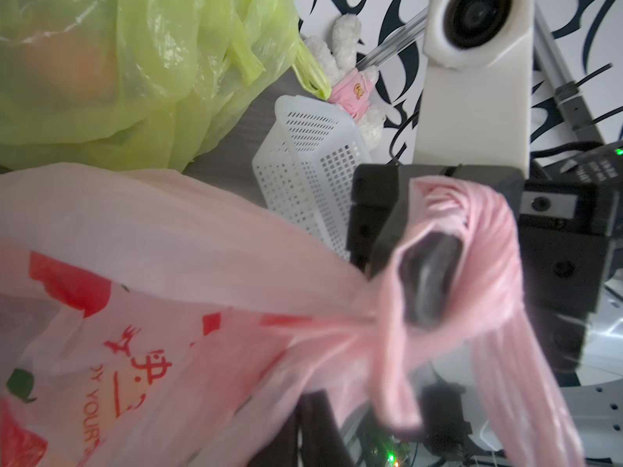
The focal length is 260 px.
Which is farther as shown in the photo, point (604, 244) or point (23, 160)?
point (23, 160)

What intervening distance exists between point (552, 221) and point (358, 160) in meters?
0.433

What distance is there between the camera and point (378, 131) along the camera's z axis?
0.707m

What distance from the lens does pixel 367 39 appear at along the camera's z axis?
2.288 ft

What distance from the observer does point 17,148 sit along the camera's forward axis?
15.0 cm

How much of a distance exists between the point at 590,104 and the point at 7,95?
2.742 ft

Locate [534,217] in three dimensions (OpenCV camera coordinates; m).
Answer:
(0.093, -0.007, 0.116)

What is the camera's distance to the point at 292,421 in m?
0.066

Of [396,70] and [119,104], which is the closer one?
[119,104]

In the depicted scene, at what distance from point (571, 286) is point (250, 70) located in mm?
240

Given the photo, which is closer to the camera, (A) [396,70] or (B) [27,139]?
(B) [27,139]

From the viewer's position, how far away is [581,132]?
21.54 inches

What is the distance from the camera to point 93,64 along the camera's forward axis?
0.429 feet

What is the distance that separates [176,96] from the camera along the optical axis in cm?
17.1

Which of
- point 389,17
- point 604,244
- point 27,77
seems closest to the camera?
point 604,244

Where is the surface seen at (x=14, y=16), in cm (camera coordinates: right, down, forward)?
(-13.8, -9.4, 10.9)

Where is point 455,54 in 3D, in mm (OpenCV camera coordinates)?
(58, -68, 108)

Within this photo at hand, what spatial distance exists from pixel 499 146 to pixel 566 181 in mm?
27

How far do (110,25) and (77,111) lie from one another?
2.09 inches

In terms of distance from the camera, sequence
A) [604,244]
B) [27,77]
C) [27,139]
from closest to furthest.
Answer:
[604,244], [27,77], [27,139]

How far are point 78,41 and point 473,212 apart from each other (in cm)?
19.1

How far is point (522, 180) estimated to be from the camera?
10.4 centimetres

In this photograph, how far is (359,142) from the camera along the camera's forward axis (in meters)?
0.521
